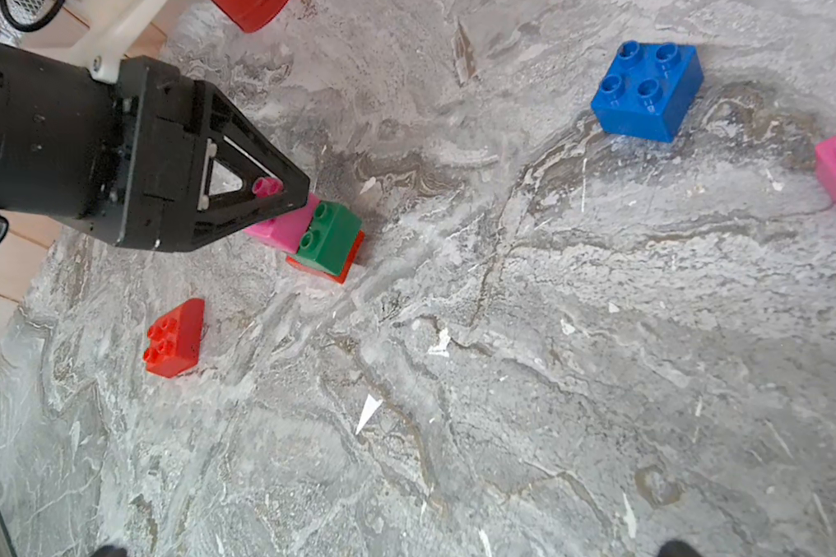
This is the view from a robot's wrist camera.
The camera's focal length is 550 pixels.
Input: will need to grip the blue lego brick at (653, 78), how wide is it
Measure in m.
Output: 0.037 meters
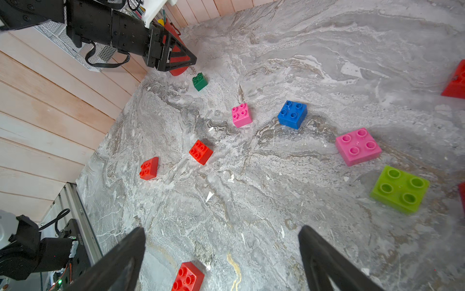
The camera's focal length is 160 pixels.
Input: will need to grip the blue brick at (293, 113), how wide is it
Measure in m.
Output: 0.036 meters
